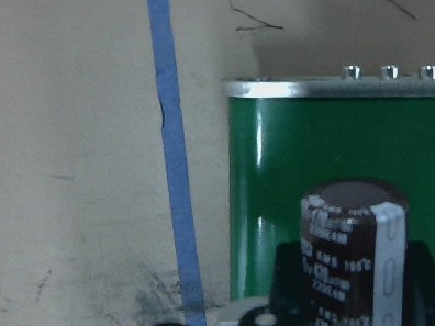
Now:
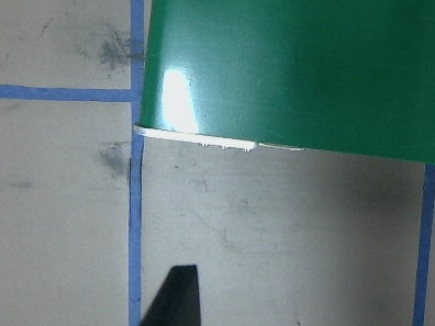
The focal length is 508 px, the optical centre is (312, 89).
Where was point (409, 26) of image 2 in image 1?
out of view
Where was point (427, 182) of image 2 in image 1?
out of view
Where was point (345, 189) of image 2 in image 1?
out of view
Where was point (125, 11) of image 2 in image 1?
[167, 240]
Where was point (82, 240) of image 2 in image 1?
out of view
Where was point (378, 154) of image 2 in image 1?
out of view
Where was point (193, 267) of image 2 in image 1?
on the gripper
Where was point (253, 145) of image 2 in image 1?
out of view
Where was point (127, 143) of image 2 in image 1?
out of view
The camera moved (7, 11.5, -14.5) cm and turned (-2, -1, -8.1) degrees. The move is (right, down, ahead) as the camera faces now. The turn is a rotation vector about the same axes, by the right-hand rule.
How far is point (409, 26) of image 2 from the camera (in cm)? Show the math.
In image 1: out of view, so can't triangulate
Depth: about 33.7 cm
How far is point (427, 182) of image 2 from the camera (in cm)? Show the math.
In image 1: out of view, so can't triangulate
Depth: about 42.3 cm
